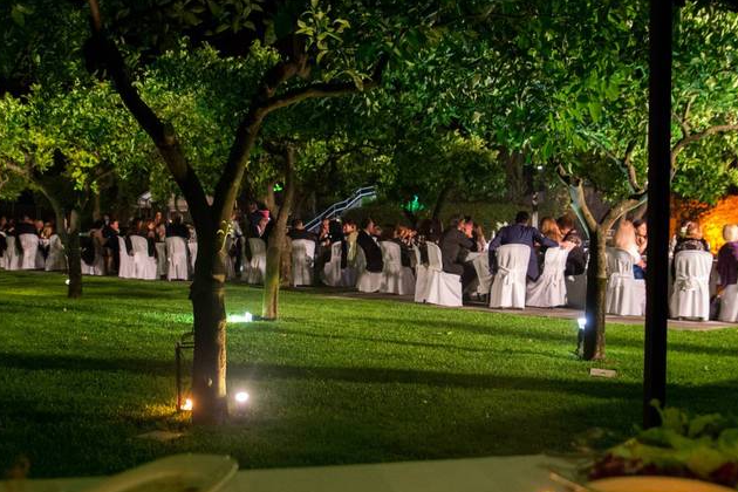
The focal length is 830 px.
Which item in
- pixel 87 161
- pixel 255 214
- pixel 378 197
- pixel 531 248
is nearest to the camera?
pixel 531 248

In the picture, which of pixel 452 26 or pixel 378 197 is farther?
pixel 378 197

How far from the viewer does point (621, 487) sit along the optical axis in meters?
1.09

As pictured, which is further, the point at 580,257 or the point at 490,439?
the point at 580,257

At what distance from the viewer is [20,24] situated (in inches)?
158

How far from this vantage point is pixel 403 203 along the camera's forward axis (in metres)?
30.3

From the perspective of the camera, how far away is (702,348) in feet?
32.8

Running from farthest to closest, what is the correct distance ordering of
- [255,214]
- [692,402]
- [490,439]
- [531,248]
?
[255,214], [531,248], [692,402], [490,439]

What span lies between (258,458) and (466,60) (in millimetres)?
3816

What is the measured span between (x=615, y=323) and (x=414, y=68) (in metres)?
6.64

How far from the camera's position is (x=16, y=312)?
13.1 m

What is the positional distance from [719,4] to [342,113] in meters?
5.35

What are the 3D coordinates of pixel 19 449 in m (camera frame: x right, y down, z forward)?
(-2.27, 1.32, 5.43)

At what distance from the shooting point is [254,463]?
201 inches

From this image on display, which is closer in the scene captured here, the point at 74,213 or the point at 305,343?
the point at 305,343

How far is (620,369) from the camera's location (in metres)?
8.42

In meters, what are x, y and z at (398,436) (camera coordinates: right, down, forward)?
(0.21, 1.35, 5.82)

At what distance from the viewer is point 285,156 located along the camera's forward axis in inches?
552

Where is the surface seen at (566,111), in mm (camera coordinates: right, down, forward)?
(1627, -1104, 6756)

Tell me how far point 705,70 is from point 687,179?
9.34 m

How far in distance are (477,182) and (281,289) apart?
12455 millimetres

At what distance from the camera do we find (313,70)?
750cm

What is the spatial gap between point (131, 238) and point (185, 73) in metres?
7.31
